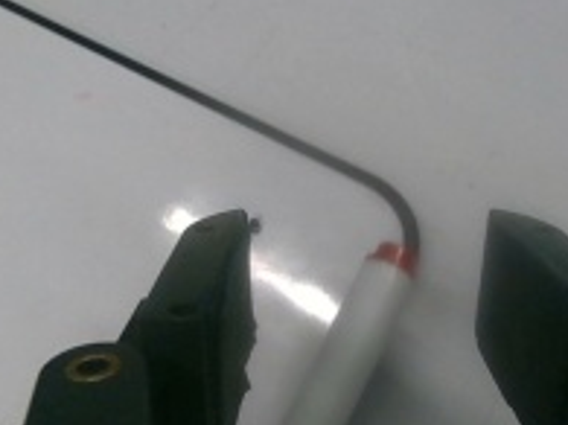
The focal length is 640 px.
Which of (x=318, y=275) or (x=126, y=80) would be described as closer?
(x=318, y=275)

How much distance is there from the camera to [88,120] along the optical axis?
164 mm

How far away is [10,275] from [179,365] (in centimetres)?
8.1

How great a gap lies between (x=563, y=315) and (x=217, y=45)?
0.13 meters

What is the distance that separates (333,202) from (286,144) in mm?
21

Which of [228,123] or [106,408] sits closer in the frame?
[106,408]

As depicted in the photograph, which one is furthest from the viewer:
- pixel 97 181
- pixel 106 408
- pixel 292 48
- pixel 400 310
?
pixel 292 48

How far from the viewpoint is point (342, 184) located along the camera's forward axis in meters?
0.15

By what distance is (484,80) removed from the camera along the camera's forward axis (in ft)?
0.55

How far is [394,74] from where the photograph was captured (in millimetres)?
172

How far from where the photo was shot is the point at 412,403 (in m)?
0.12

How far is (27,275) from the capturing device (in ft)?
0.46

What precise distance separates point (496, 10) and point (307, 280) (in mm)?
106

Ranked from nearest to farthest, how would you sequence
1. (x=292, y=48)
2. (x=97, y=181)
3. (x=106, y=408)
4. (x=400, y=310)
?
(x=106, y=408) < (x=400, y=310) < (x=97, y=181) < (x=292, y=48)

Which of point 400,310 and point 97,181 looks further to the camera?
point 97,181

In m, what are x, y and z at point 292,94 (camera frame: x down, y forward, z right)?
(-0.031, 0.170, 0.003)

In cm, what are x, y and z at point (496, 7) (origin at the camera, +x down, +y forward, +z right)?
(-6.0, 18.5, 6.2)

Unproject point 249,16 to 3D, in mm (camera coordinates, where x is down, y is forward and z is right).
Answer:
(-57, 189, -10)

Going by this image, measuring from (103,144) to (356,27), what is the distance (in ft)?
0.26

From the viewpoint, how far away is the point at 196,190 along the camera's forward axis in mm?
149

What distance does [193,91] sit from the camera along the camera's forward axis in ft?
0.55

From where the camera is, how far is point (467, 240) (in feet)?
0.46

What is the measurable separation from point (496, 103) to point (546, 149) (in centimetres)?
1.9
